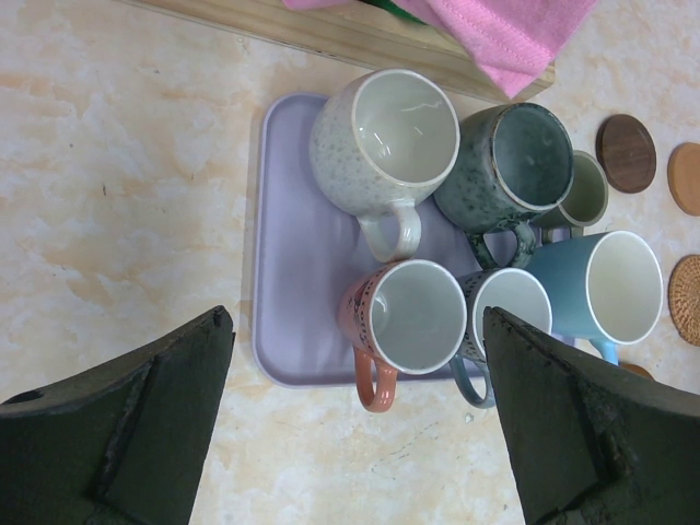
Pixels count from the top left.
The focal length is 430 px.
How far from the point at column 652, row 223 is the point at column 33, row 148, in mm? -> 586 millimeters
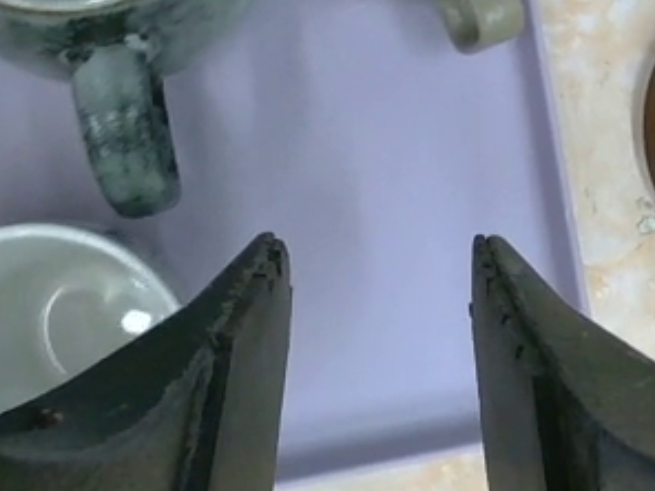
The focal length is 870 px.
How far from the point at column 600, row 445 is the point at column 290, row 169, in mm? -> 213 millimeters
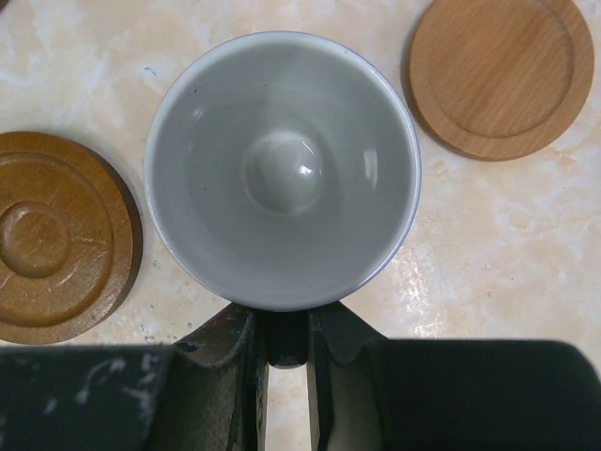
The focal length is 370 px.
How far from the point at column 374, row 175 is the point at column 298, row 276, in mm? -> 37 millimeters
